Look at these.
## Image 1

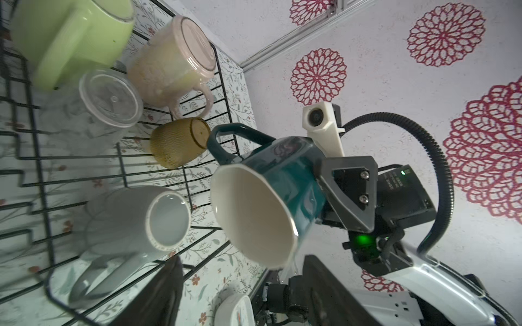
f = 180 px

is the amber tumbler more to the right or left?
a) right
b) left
b) left

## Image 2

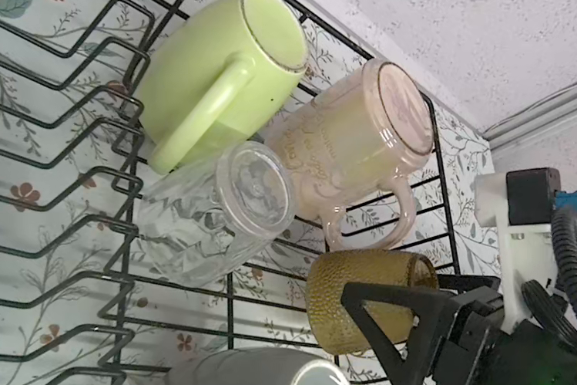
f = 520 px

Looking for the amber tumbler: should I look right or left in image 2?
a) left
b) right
b) right

